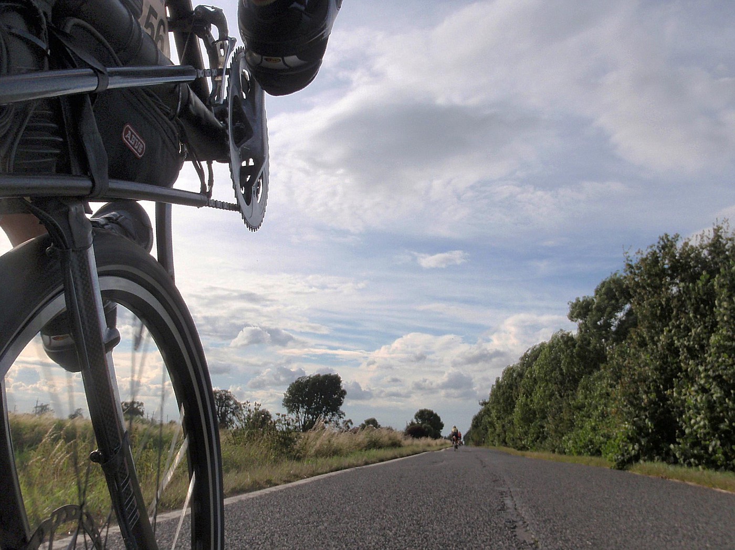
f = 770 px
What distance is the spot at pixel (119, 44) from the camera at in inches? Return JSON.

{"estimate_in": 27.3}

For this image, determine the depth of the black saddle bag at (132, 121). Answer in inches. Return JSON.

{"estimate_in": 28.1}

How far is the chainring at (248, 141) from the black saddle bag at (132, 121) in inches? Return JSON.

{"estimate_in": 9.3}

Tell me by how much the chainring at (248, 141) is farther from the camera than the spot at pixel (174, 436). Answer in inches. Return JSON.

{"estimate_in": 5.3}

